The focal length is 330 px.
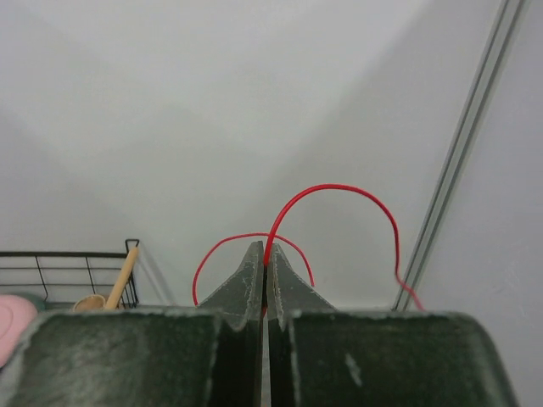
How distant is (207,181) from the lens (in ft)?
2.273

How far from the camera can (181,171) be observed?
0.678 m

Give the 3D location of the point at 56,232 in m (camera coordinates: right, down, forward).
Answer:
(-0.482, 0.064, 0.741)

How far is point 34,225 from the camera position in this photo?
729mm

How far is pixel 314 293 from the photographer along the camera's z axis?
0.087 m

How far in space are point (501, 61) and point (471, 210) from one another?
26.5 centimetres

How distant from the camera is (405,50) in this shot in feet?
1.895

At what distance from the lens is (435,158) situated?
682 mm

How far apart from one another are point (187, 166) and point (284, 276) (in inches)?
23.89

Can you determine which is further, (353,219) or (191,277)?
(191,277)

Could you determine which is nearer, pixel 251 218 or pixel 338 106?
pixel 338 106

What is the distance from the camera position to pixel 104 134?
63.3 cm

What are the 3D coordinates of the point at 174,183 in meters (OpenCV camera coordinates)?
(-0.200, -0.043, 0.691)

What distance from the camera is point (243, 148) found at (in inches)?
25.94

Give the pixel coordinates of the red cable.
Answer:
(339, 186)

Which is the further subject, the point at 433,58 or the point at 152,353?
the point at 433,58

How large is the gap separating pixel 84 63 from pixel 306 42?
15.20 inches

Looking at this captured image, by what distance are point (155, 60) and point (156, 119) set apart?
10.6 centimetres
